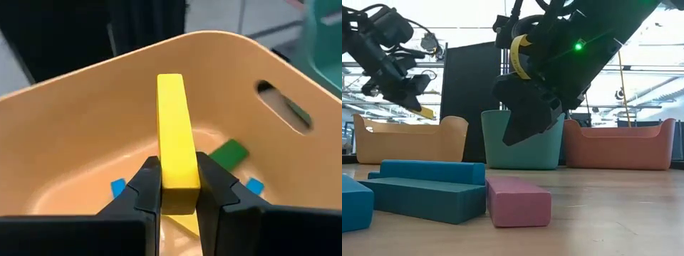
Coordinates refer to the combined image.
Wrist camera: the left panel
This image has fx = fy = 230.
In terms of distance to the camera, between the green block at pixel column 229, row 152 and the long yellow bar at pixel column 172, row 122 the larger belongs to the green block.
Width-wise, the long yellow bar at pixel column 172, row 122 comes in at 15 millimetres.
